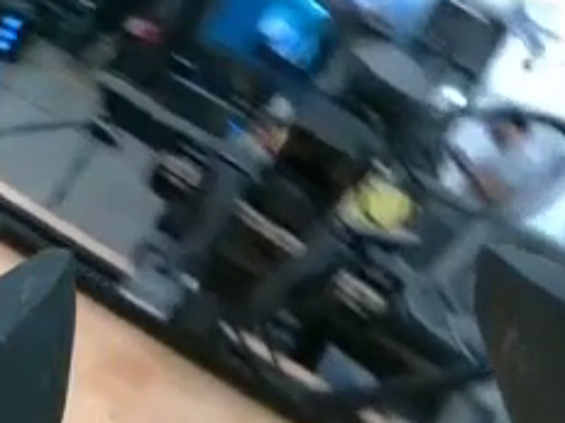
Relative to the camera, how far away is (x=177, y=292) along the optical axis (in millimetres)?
858

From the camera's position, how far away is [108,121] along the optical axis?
1310mm

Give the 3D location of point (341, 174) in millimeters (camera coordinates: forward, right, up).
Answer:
(517, 36, 25)

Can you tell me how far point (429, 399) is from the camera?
0.792 meters

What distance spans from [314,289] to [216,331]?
0.308 m

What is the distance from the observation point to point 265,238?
1.727ft

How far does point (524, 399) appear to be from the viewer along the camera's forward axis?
99mm

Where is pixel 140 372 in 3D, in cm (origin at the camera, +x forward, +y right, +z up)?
(68.9, -12.4, -13.8)

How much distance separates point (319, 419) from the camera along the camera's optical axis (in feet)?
2.607

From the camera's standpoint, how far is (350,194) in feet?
1.725

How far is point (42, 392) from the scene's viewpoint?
0.296 feet

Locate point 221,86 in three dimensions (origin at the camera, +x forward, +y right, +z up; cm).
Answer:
(127.6, -10.3, 20.4)

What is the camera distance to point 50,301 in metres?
0.091

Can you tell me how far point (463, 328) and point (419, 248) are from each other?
0.423 meters
